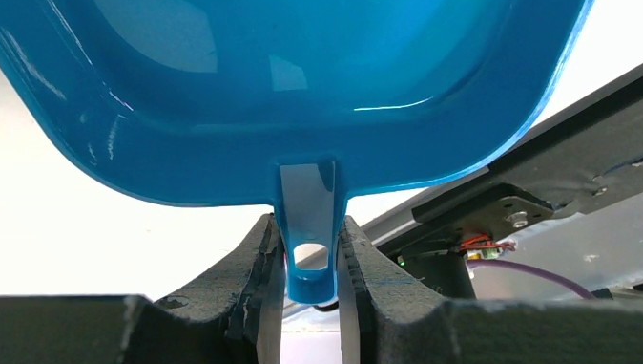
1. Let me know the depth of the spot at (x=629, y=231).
From where the picture was taken, the spot at (x=629, y=231) is about 38.2 centimetres away.
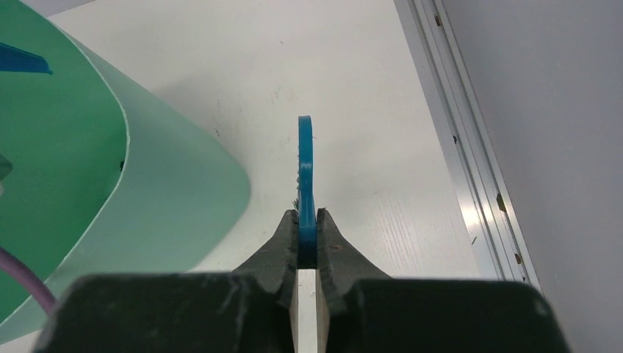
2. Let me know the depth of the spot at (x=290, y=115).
From where the picture was taken, the spot at (x=290, y=115) is about 44.5 centimetres away.
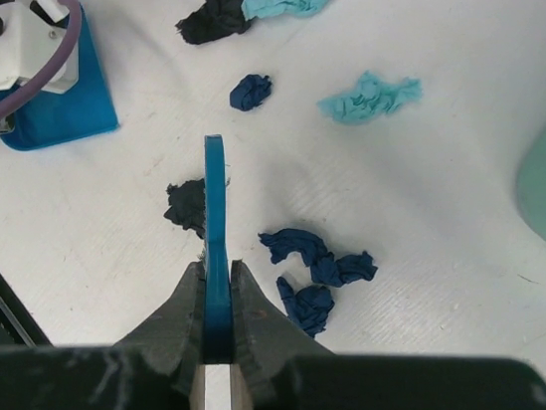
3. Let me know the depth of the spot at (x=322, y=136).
From where the picture was taken, the spot at (x=322, y=136) is about 34.6 centimetres away.
